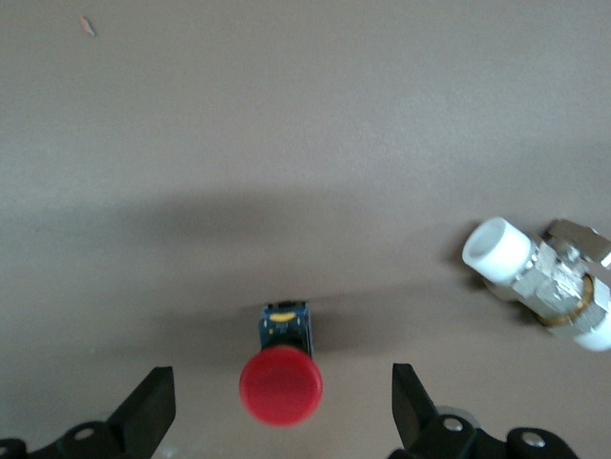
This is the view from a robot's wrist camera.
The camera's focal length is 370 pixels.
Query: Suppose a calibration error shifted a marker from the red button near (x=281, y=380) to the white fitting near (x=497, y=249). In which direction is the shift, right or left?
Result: right
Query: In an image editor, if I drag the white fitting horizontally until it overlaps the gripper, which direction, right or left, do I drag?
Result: left
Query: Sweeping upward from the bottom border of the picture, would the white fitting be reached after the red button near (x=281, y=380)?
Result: yes
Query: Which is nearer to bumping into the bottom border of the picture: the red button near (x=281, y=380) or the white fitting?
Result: the red button
